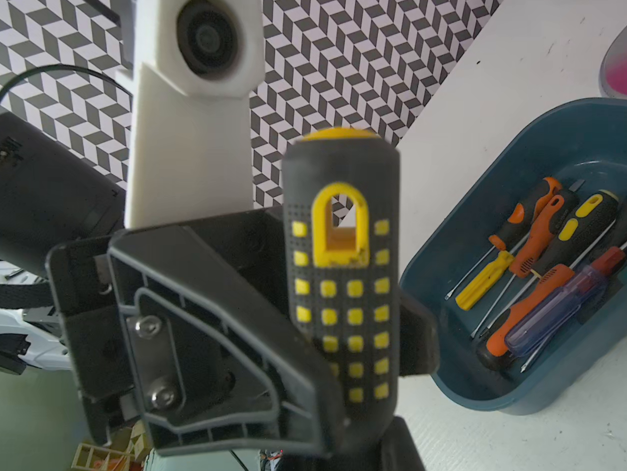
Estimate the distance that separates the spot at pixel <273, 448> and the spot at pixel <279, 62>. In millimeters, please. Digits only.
550
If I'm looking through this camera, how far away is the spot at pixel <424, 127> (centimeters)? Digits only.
55
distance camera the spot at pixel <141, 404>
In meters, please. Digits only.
0.10
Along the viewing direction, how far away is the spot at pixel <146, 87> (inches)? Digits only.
4
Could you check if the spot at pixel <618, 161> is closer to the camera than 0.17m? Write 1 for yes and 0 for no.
0
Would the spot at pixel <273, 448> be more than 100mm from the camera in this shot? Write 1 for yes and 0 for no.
0
